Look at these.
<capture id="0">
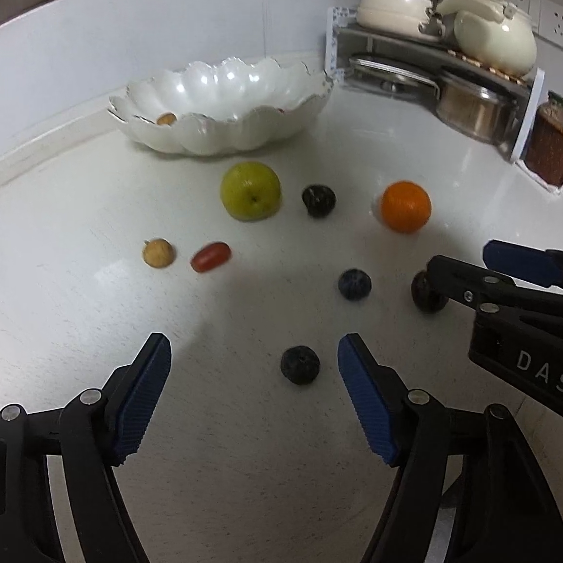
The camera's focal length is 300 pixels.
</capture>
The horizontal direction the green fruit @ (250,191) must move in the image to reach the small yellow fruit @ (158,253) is left.
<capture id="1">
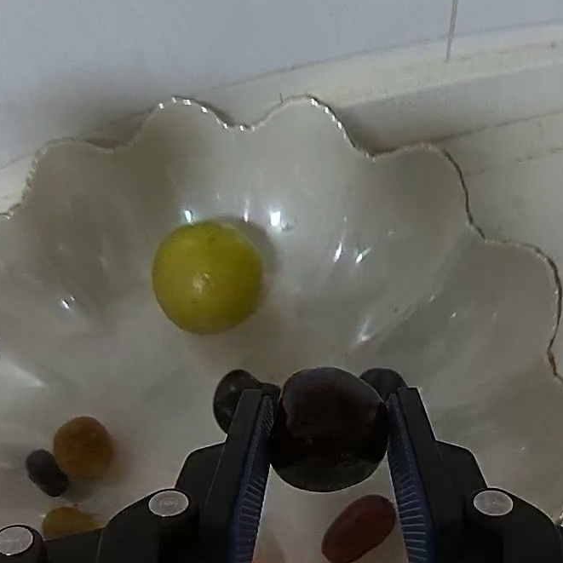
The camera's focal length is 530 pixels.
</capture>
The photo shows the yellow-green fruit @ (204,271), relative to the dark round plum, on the left.
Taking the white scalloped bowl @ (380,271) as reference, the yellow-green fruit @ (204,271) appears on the left side in the photo.
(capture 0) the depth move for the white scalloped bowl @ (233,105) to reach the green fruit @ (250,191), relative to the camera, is closer
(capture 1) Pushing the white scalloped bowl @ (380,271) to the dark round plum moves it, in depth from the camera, closer
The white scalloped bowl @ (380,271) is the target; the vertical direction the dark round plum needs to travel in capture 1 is up.
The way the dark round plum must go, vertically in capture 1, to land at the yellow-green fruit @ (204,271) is up.
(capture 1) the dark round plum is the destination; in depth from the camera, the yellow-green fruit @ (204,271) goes closer
